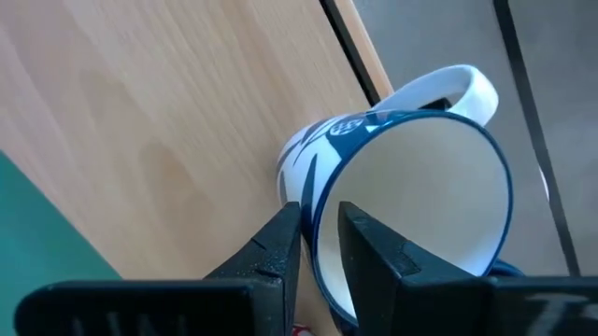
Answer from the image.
Q: To set a sponge in the opposite half of the image from the handle at column 453, row 79, should the robot put it in the left or right half?
A: left
Q: From the wrist camera's view, on which side of the gripper, left or right, could another object sit without sharing the handle at column 453, row 79's side?
A: left
Q: Which side of the photo, bottom or top, should a crop start from so that the blue-and-white mug at column 399, row 159 disappears before the handle at column 453, row 79?
A: bottom
